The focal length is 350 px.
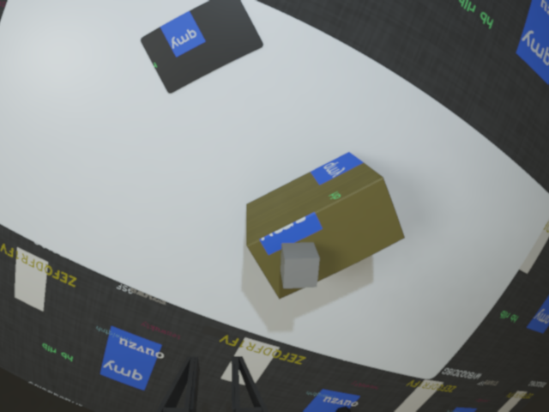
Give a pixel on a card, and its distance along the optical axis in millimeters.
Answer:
(201, 42), 247 millimeters

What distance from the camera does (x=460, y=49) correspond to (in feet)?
0.87

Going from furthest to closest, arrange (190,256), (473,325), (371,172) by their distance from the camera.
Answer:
(473,325) → (190,256) → (371,172)

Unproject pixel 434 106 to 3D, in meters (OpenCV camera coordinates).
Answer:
(0.144, -0.087, 0.280)

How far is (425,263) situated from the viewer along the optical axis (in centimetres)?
33.6

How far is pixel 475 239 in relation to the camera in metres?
0.33

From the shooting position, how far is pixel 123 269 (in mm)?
312

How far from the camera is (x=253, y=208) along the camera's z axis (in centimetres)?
27.9

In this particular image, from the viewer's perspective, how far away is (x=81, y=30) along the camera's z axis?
0.23 m

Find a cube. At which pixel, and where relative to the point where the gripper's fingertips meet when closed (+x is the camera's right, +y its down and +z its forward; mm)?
(299, 265), offset (39, -30, 73)

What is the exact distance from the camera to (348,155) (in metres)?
0.28

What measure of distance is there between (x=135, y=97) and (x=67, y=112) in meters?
0.07

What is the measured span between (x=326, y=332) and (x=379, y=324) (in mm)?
61

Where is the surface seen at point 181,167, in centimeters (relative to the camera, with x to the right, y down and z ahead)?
(-7.8, -3.2, 28.2)

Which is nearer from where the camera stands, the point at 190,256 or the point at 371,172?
the point at 371,172

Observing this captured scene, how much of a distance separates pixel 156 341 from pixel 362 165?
283mm

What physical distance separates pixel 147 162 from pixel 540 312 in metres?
0.55

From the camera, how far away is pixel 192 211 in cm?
29.6

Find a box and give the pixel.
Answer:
(324, 218)
